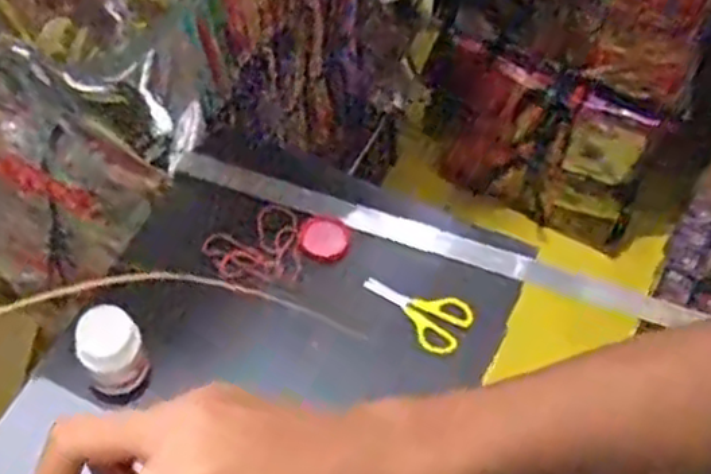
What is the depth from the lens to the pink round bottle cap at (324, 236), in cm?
96.6
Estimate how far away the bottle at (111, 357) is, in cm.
85.3
